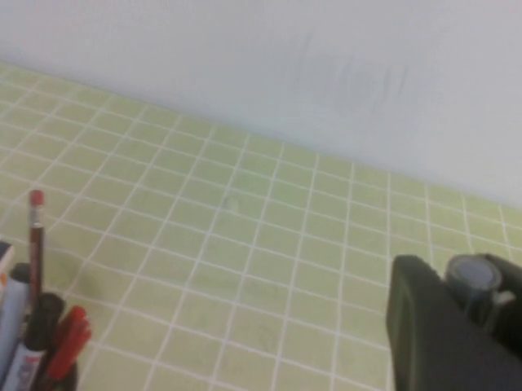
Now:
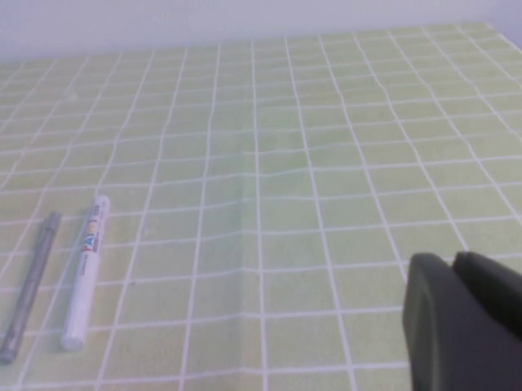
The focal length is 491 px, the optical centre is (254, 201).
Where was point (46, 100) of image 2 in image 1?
[205, 200]
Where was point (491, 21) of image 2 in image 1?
out of view
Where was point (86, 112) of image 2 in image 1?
[248, 240]
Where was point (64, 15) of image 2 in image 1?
[240, 88]
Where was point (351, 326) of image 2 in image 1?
out of view
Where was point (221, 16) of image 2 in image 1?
[402, 145]
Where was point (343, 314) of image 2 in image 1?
out of view
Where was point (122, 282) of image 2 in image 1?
out of view
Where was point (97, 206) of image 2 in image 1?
out of view
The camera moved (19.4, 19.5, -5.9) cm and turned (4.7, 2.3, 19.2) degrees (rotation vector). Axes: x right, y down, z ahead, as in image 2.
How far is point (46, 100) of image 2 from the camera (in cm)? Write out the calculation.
Match in image 1: (205, 200)
Lens distortion: small
Corrected for the turn = (205, 200) rotated by (-4.7, -2.3, -19.2) degrees = (194, 259)
Shift in y = 259 - 100 = 159 px
Pixels from centre = 259 - 201 = 58 px
Depth = (focal length * move down - pixels from centre * move ahead) / shift = (491 * 19.5 - 58 * (-5.9)) / 159 = (9574.5 - (-342.2)) / 159 = 9916.7 / 159 = 62.4 cm
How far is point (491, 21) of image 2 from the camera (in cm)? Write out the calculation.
Match in image 1: out of view, so can't triangulate
Estimated depth: about 72.9 cm
